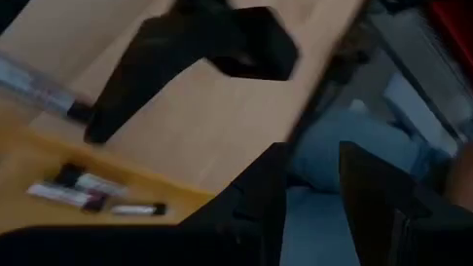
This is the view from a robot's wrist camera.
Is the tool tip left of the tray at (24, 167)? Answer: no
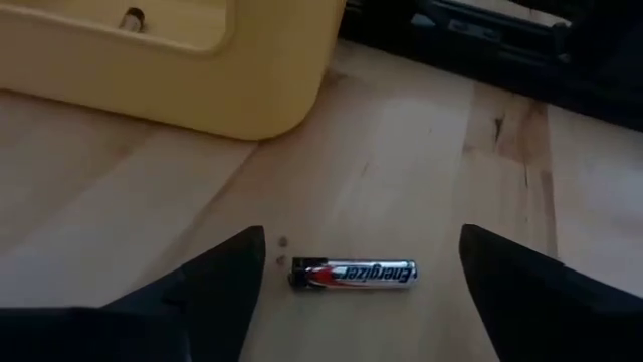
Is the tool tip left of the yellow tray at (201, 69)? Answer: no
